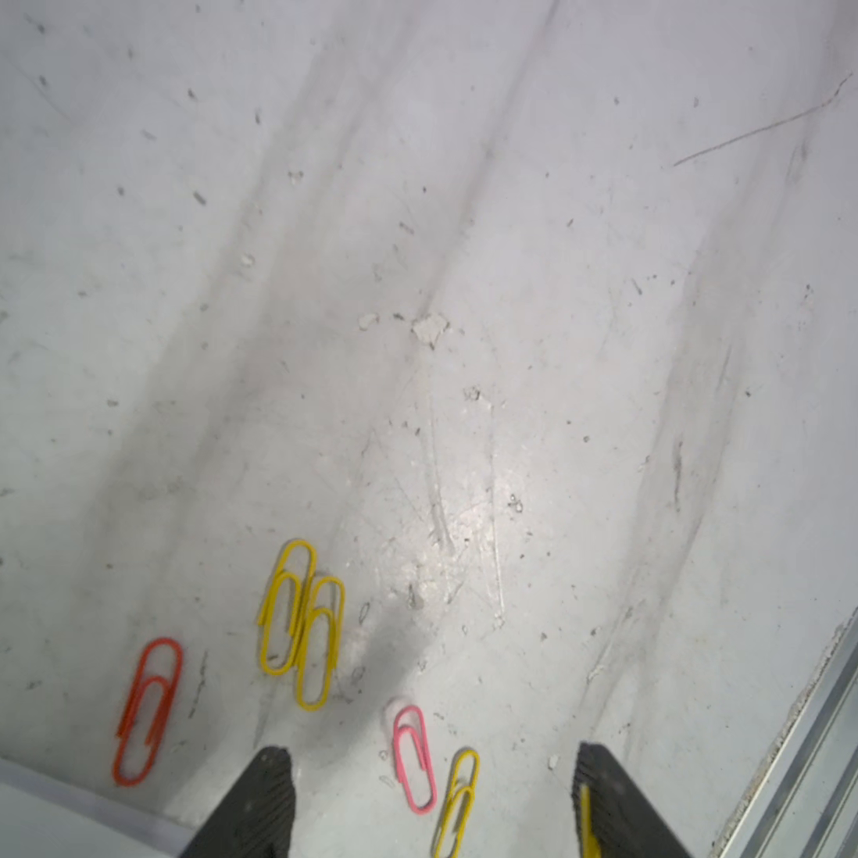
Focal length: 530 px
Tell me whether the red paperclip at (x=169, y=685) is above or below the gripper axis in the wrist view, and how far. (Unit: inches)
Answer: up 0.2 inches
Across and up/down, how far is the yellow clip at (x=460, y=792) from where the TCP is pointing?
[A] right 0.4 inches; down 1.6 inches
[B] right 0.4 inches; up 1.6 inches
Answer: A
What's the camera depth reading for the yellow clip at (x=460, y=792)?
[A] 2.9 inches
[B] 9.5 inches
[C] 5.3 inches
Answer: C
How far should the end effector advance along its axis to be level with the red paperclip at (x=169, y=685)? (Unit: inches)
Answer: 0.5 inches
